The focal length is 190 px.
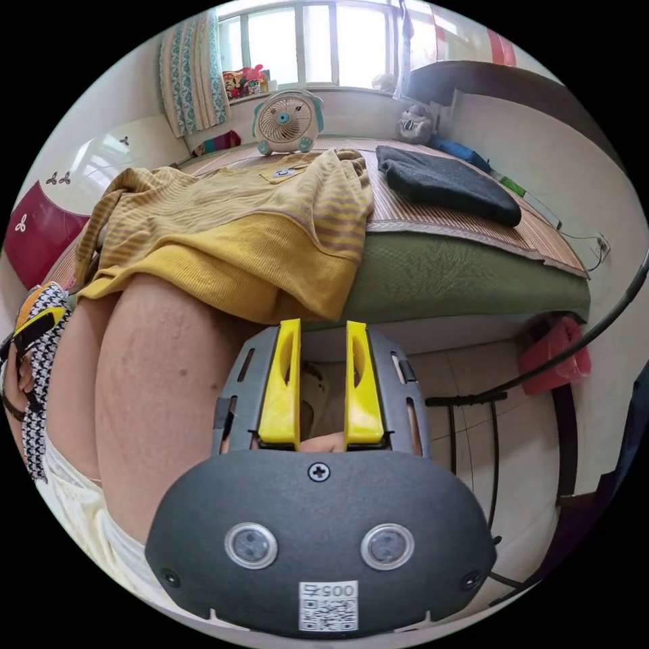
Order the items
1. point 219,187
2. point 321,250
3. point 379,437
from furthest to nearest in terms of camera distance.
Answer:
1. point 219,187
2. point 321,250
3. point 379,437

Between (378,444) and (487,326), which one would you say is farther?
(487,326)

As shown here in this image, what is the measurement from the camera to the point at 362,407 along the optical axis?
69mm

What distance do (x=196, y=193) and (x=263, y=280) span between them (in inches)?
22.81

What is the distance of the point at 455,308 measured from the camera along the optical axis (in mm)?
317

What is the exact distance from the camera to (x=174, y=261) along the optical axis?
5.54 inches

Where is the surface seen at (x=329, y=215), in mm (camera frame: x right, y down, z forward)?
(4, -154, 232)

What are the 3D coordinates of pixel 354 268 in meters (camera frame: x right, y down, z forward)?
(0.038, -0.081, 0.246)

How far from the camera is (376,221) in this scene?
28.0 centimetres

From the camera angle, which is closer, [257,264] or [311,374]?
[257,264]

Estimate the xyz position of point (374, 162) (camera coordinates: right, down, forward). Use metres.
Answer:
(0.165, -0.566, 0.486)

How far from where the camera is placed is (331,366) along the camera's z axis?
735mm

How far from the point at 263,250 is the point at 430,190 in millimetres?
337

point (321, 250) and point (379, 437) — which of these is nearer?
point (379, 437)

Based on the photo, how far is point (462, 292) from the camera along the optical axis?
289mm

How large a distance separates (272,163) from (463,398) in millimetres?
1194

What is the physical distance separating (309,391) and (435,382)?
50.8 centimetres

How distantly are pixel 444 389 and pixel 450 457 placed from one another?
0.28 m

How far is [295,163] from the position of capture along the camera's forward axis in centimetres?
48.8

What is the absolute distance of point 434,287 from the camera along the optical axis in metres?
0.29

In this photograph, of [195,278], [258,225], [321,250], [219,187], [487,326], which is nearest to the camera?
[195,278]

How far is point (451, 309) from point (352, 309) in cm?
19.6

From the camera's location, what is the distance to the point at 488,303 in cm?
30.0
